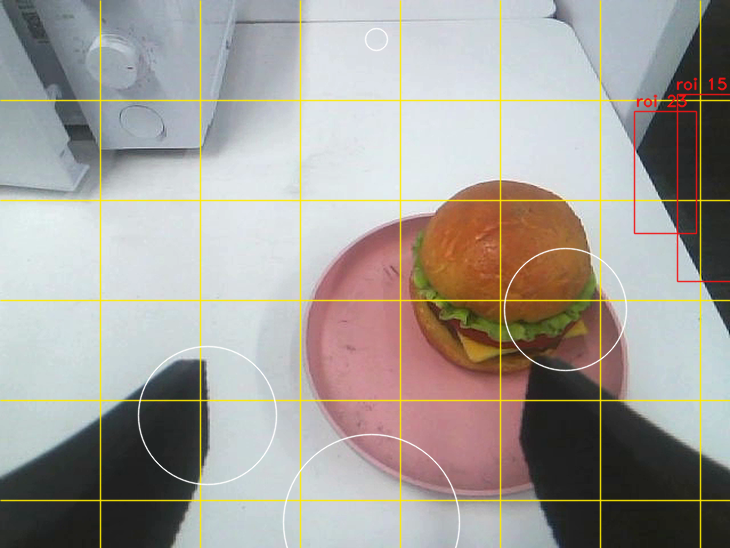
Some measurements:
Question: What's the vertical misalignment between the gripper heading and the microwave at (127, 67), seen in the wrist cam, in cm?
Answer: up by 4.7

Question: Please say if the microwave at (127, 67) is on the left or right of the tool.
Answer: left

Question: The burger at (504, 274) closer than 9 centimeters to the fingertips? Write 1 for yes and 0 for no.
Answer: 0

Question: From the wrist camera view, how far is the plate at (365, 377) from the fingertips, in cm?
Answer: 26.6

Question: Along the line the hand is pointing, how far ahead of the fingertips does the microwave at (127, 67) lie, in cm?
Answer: 35.5

